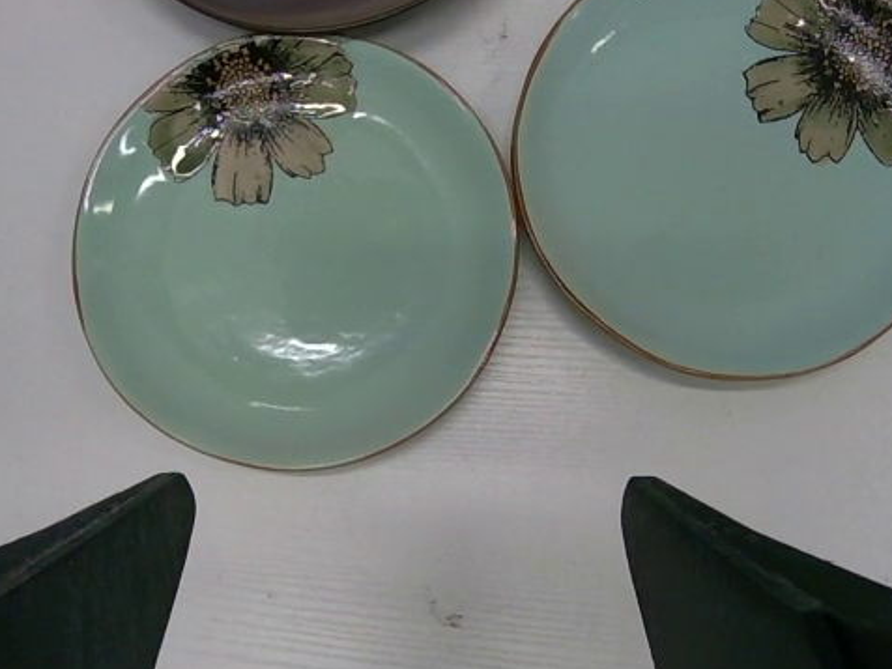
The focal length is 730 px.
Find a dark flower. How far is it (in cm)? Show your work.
Pixel: (255, 96)
Edges: (163, 167), (353, 66)
Apparent span = √((353 - 163)² + (167 - 66)²) = 215 px
True span ≈ 9.9 cm
Depth = focal length × true span / apparent span = 730 × 9.9 / 215 = 33.6 cm
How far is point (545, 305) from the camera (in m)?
0.335
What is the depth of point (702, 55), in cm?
33.5
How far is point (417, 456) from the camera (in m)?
0.333
